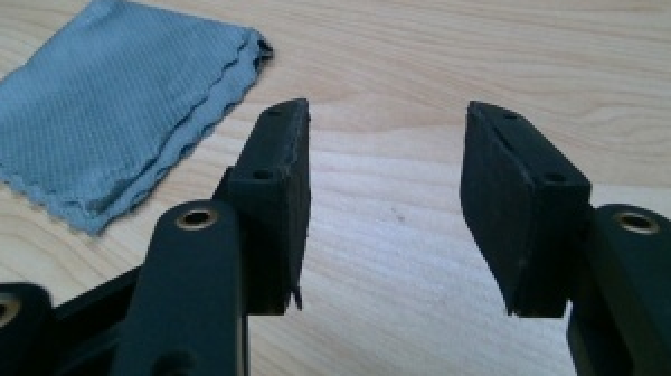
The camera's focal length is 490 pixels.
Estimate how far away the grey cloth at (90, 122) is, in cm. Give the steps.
Actual span: about 12.4 cm
Edges: (13, 186), (215, 20)
Span in the image = sqrt((215 - 13)^2 + (186 - 20)^2) = 261 px
Distance = focal length * actual span / span in the image = 490 * 12.4 / 261 = 23.3 cm
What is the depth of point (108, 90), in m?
0.248
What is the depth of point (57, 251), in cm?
19.0
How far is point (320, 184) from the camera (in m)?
0.191
